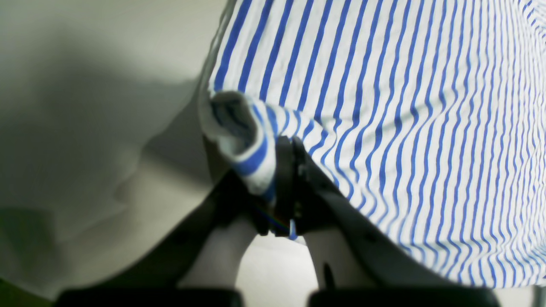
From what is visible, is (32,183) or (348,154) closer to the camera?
(32,183)

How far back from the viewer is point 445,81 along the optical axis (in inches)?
9.66

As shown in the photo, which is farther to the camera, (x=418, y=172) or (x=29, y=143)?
(x=418, y=172)

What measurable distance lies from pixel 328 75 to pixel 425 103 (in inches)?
4.58

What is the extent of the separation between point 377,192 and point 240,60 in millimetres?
162

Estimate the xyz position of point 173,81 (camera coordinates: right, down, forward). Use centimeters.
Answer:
(-7.1, -5.0, 15.7)

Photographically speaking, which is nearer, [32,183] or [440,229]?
[32,183]

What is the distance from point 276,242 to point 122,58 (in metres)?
0.162

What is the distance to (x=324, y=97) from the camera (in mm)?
193

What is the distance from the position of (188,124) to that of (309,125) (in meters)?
0.090

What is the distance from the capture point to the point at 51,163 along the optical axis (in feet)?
0.435

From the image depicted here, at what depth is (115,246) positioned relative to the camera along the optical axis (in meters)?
0.138

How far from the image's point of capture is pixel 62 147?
0.442ft

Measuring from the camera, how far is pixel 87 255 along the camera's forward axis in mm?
134

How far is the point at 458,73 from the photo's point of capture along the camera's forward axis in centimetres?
25.3

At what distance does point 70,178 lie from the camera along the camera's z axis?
0.443 ft

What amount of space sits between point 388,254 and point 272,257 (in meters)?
0.127

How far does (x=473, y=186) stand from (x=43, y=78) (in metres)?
0.383

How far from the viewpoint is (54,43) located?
0.448ft

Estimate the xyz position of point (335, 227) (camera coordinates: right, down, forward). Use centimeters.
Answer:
(1.7, 2.1, 6.7)

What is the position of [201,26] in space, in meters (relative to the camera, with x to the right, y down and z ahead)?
(-0.054, -0.093, 0.165)
